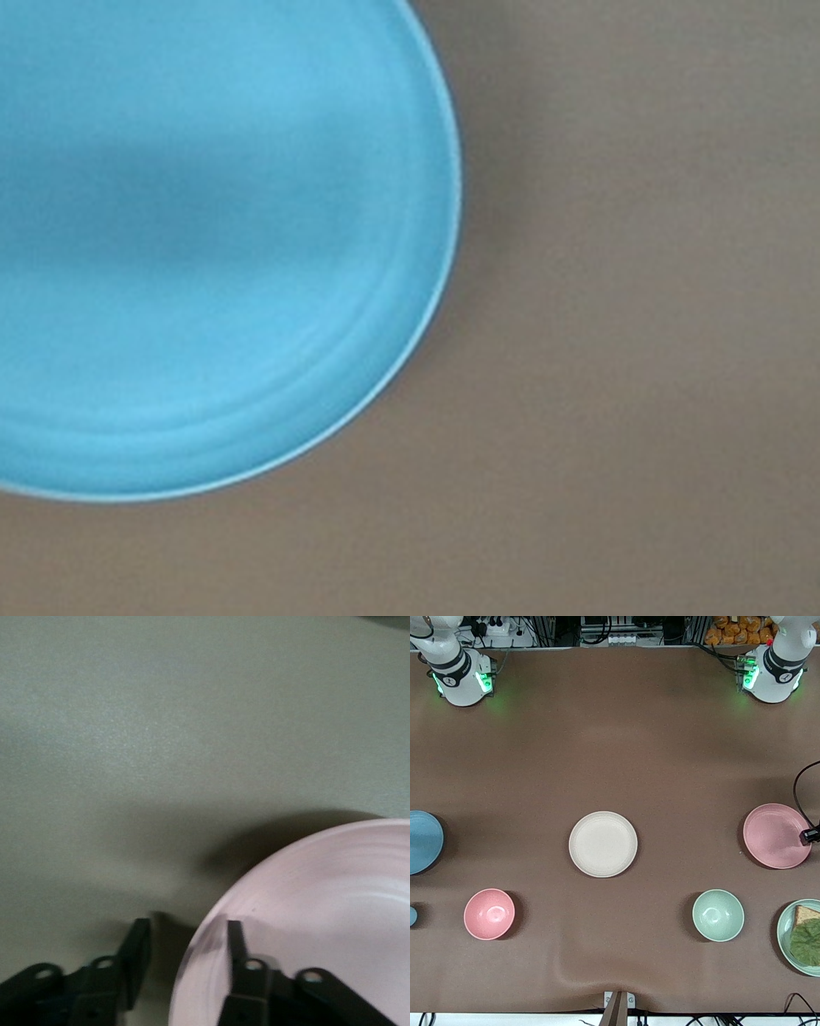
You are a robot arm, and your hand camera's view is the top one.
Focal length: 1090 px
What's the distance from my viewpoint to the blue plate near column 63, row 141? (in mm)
Roughly 283 mm.
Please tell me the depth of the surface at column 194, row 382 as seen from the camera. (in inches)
Roughly 13 in.
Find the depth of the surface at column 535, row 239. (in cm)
Roughly 31 cm.
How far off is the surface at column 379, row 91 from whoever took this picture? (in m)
Roughly 0.28 m.
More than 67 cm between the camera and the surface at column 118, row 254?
No.
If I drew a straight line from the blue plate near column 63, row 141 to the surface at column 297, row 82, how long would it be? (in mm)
Roughly 66 mm.
